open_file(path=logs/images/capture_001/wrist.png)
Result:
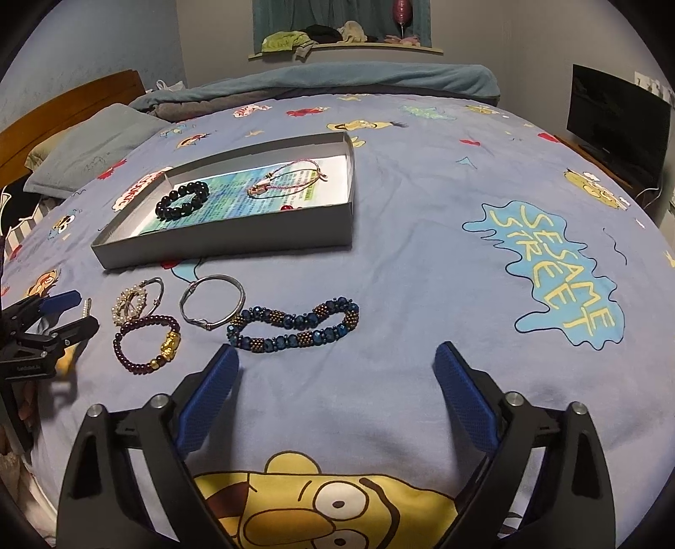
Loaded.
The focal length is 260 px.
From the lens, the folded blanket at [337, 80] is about 33.9 inches away.
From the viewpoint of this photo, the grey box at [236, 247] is 7.5 inches away.
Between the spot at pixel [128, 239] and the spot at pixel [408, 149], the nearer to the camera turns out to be the spot at pixel [128, 239].
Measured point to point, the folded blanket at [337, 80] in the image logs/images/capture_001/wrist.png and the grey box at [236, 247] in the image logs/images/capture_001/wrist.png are 41.1 inches apart.
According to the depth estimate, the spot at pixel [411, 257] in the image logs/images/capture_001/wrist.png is 6.8 inches from the camera.
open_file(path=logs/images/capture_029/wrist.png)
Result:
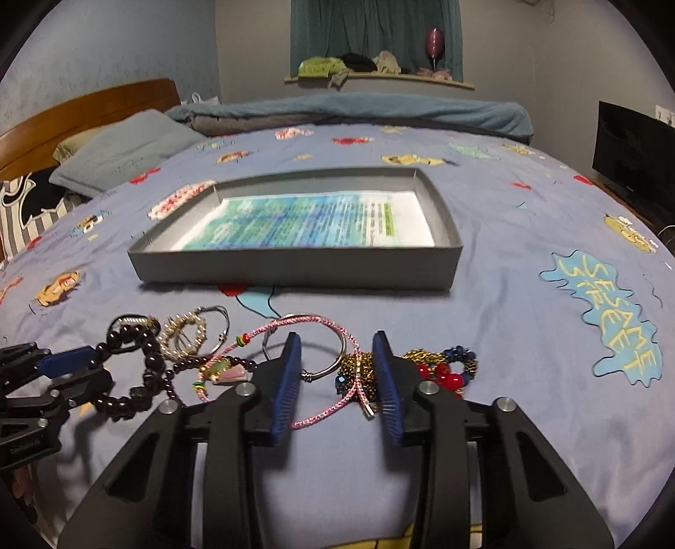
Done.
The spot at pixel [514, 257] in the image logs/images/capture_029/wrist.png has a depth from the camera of 7.6 inches.
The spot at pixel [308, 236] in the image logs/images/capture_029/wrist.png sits 9.7 inches from the camera.
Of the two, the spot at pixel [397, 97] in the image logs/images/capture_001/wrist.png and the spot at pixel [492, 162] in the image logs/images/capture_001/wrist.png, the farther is the spot at pixel [397, 97] in the image logs/images/capture_001/wrist.png.
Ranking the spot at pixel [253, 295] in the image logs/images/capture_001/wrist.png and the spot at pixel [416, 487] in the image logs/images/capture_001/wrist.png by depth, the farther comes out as the spot at pixel [253, 295] in the image logs/images/capture_001/wrist.png.
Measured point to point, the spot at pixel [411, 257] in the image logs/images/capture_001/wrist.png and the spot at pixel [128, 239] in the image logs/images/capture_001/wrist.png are 9.6 inches apart.
